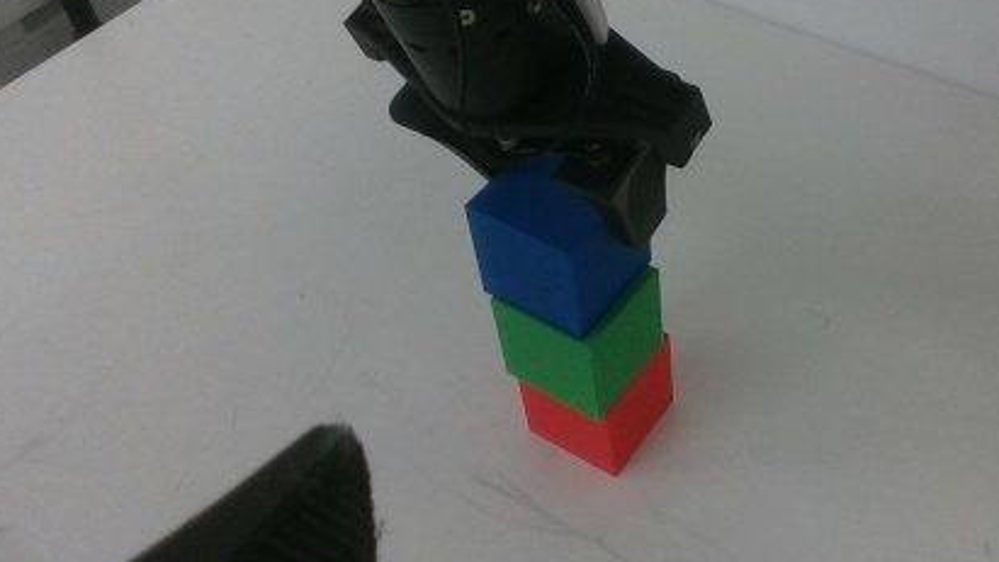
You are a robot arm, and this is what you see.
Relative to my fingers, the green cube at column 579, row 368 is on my left.
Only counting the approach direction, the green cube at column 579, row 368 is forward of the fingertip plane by 11.4 in.
